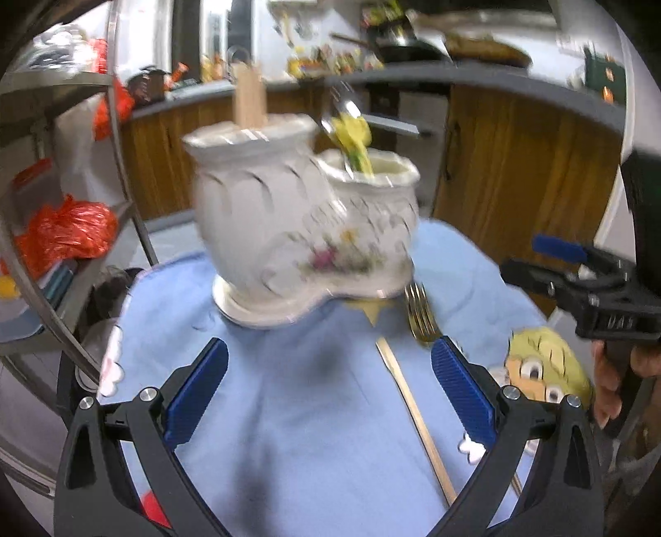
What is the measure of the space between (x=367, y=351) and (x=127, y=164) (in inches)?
63.53

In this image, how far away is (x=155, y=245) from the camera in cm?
123.6

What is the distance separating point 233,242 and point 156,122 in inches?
57.32

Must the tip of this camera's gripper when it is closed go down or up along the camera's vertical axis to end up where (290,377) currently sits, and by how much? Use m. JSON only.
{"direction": "down", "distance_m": 0.041}

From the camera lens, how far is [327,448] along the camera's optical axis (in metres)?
0.13

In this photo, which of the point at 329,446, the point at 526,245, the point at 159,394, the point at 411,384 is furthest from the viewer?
the point at 526,245

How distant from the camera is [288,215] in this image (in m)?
0.14

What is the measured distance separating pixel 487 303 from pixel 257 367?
22.6cm

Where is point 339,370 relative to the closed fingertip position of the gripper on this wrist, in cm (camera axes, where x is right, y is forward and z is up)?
(0.9, 4.4, -3.7)

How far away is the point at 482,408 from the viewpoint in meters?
0.06

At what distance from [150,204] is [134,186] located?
0.16 m

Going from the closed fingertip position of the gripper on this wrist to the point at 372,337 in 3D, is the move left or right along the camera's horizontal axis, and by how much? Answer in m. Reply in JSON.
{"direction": "right", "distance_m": 0.037}

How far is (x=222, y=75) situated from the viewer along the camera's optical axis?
4.422 feet

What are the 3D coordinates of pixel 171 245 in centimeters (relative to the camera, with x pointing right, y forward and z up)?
(-87.3, 123.3, 14.2)

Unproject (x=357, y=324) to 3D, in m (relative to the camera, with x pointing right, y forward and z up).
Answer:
(0.025, 0.209, -0.045)

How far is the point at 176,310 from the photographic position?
8.04 inches

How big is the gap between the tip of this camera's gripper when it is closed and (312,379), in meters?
0.06

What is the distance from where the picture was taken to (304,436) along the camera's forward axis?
0.13m

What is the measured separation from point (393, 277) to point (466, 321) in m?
0.08

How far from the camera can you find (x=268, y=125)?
0.17 metres

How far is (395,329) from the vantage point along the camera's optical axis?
0.20 meters

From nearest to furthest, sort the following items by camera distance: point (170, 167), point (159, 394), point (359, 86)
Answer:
1. point (159, 394)
2. point (359, 86)
3. point (170, 167)

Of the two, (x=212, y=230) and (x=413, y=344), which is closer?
(x=212, y=230)

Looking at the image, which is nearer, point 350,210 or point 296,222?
point 296,222

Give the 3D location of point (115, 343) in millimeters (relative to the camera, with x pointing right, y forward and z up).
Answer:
(-193, 165, -66)

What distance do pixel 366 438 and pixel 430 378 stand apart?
67 millimetres
